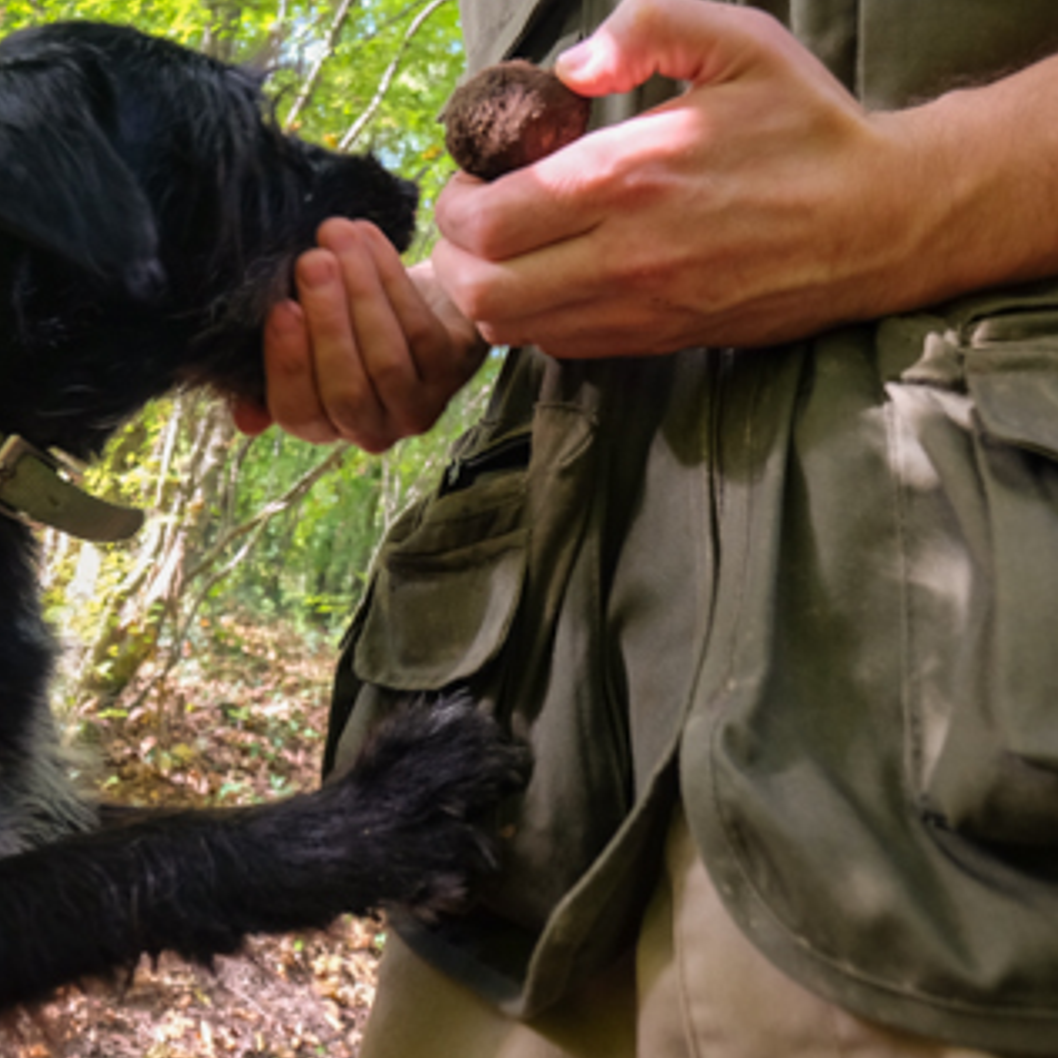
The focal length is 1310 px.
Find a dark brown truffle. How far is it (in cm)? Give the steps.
Pixel: (510, 118)
Edge pixels: (446, 138), (584, 98)
Apparent span = sqrt((584 - 446)**2 + (138 - 98)**2) = 144 px
Actual span ~ 4.5 cm
Depth = focal length * actual span / apparent span = 1310 * 4.5 / 144 = 40.9 cm
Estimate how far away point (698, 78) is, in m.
0.364
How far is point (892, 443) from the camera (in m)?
0.344
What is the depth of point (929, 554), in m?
0.329
